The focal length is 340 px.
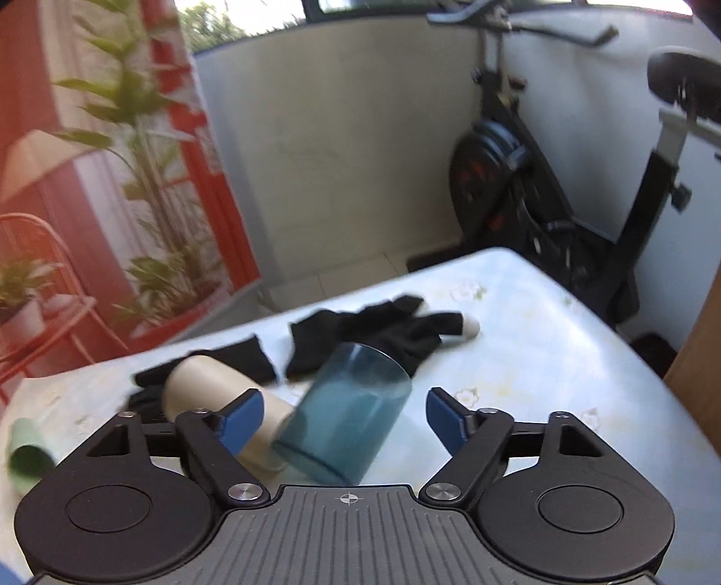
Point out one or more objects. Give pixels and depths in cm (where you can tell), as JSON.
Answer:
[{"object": "translucent blue cup", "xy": [345, 416], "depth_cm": 20.6}, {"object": "green cup", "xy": [27, 450]}, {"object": "exercise bike", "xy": [541, 180], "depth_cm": 73.3}, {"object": "beige cup", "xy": [212, 392], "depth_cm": 24.0}]

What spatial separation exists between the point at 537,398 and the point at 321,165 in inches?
45.02

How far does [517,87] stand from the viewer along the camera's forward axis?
2.143 ft

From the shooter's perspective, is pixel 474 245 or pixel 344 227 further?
pixel 344 227

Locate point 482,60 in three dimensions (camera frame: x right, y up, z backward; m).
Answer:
(0.544, 1.024, -0.992)

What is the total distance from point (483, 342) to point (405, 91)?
1145 mm

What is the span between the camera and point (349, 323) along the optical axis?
33.8cm

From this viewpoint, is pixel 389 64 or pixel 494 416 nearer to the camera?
pixel 494 416

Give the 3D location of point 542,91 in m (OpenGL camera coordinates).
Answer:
(0.667, 0.761, -0.817)

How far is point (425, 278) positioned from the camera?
16.09 inches

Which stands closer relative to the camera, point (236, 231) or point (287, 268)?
point (236, 231)

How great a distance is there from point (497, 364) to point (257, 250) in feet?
3.814

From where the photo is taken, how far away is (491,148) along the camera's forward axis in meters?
0.868

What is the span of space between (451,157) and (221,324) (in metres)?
1.013

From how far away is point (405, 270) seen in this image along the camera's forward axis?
136.1cm

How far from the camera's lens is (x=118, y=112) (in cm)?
58.1

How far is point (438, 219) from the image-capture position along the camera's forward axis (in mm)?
1387

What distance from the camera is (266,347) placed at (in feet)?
1.194
